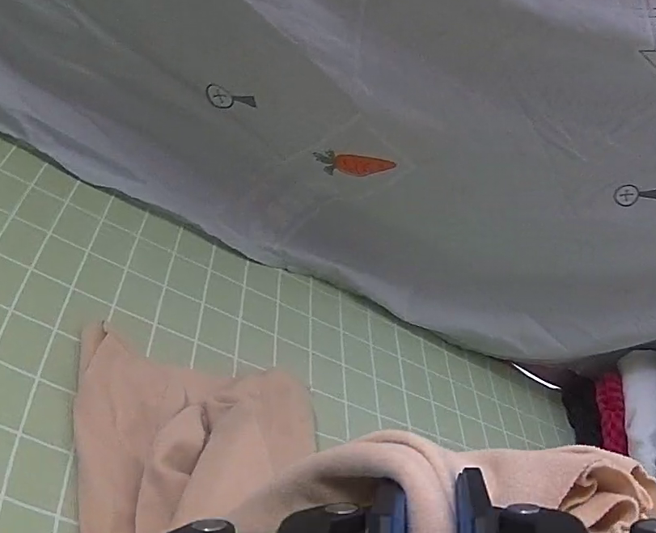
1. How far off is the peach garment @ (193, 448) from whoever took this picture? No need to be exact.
approximately 391 mm
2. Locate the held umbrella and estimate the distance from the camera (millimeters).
can't see any held umbrella
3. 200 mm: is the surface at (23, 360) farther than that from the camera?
yes
